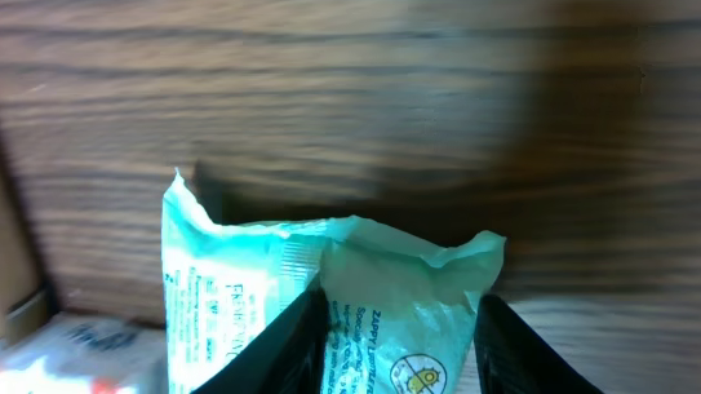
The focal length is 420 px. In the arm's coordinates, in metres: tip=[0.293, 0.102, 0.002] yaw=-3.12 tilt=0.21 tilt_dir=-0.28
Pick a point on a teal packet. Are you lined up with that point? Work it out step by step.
Teal packet: at (406, 284)
Where the gripper would land: (403, 313)
Offset right in the image ≈ 0.001 m
Offset up in the image ≈ 0.011 m
Image right, in the arm's axes = (cos(yaw), sin(yaw)) = (cos(-3.12), sin(-3.12)) = (-1.000, -0.022)
Image up, in the arm's axes = (-sin(yaw), cos(yaw)) = (0.022, -1.000)
Move = offset right × image right + offset up × image up = 0.001 × (-1.000, -0.022) + 0.011 × (0.022, -1.000) = (-0.001, -0.011) m
Target = tip + move = (0.293, 0.102) + (-0.001, -0.011) = (0.292, 0.091) m
Distance to move = √((-0.001)² + (-0.011)²) = 0.011 m
Lined up (within 0.02 m)? 0.011 < 0.02, so yes
